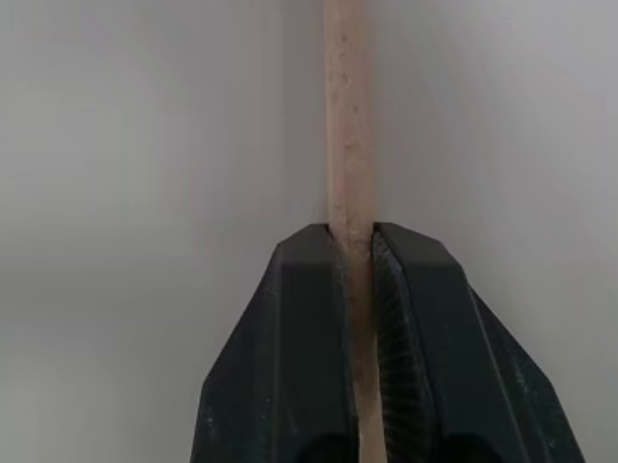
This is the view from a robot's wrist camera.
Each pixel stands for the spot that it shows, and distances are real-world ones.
**how far between point (456,103) and point (172,226)
Tell me briefly.**
approx 4.9cm

**Distance of point (553,166) from the lens? Tell me briefly.**
10.4cm or so.

**Length of the straight line joining point (461,326) and point (326,280)? Answer in a sentence.**
It's about 1.6cm.

**How much distance lies between point (553,166) and point (239,149), point to point? Tell me briefly.**
Around 5.0cm.

**Find the distance between point (456,103) and the camera. Answer in a sentence.**
That's 10.3cm.

